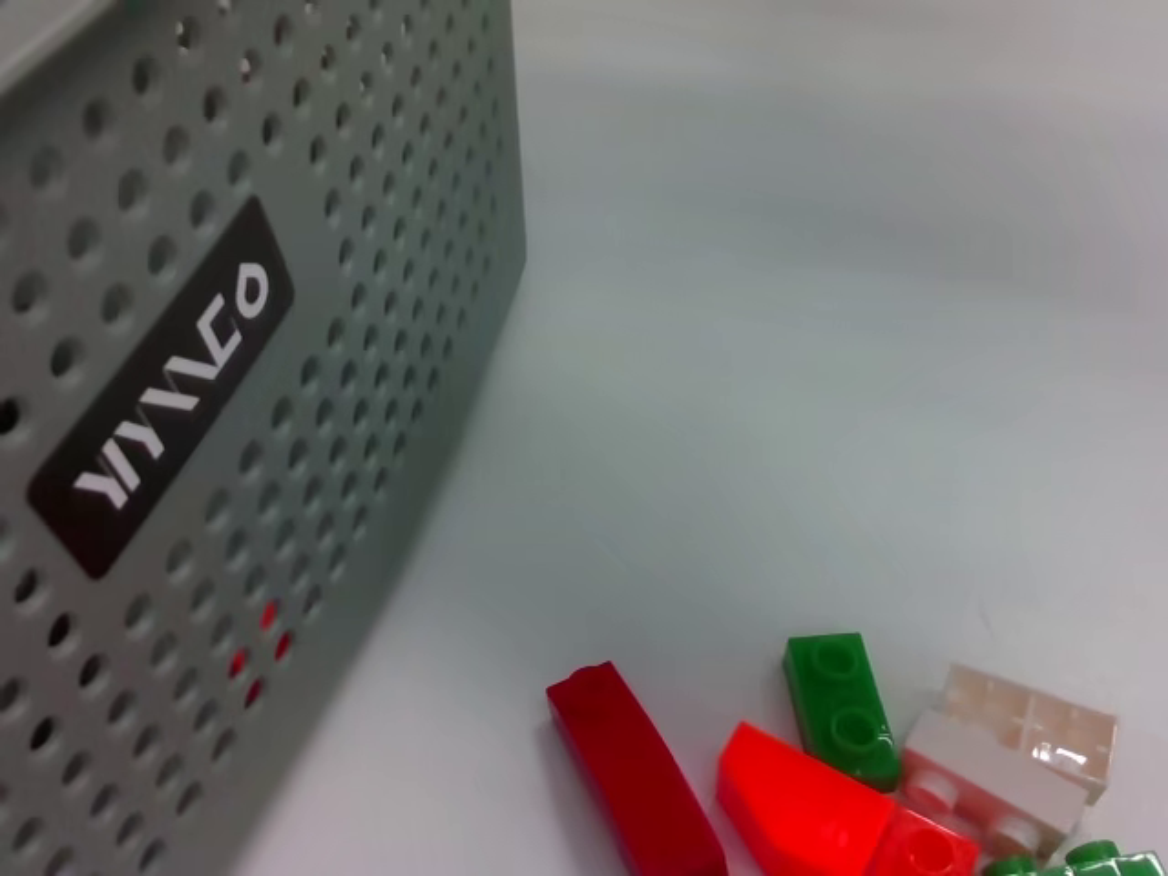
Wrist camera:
In the camera view, does sliding the dark red block at (654, 813) away from the green block at (845, 730) mean moving it left or right?
Left

Suppose the green block at (845, 730) stays put and the dark red block at (654, 813) is blown toward it. Would the dark red block at (654, 813) drift to the right in the photo?
Yes

